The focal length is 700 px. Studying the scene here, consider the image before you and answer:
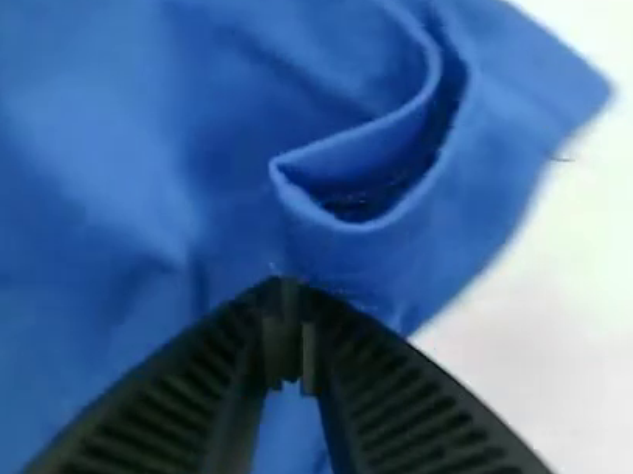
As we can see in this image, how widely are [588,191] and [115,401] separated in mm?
116

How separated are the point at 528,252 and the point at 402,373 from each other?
79mm

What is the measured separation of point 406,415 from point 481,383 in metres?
0.099

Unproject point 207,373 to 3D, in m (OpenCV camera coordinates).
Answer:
(-0.016, 0.020, 0.105)

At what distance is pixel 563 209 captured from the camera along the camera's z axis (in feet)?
0.537

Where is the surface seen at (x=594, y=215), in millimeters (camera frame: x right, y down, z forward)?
(66, -5, 164)

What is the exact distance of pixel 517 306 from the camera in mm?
176

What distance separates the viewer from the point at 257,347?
113mm

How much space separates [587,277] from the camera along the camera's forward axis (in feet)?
0.563

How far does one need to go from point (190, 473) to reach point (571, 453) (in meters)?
0.142

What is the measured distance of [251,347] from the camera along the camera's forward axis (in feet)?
0.362

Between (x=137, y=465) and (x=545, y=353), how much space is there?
12.4 centimetres

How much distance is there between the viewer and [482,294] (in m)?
0.175

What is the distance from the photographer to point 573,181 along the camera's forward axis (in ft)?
0.527

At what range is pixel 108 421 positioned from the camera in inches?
3.70

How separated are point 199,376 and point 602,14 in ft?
0.359

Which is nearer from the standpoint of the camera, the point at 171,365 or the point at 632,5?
the point at 171,365

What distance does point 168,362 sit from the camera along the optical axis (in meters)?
0.107

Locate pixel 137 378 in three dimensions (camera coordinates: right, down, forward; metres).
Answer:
(-0.026, 0.020, 0.102)
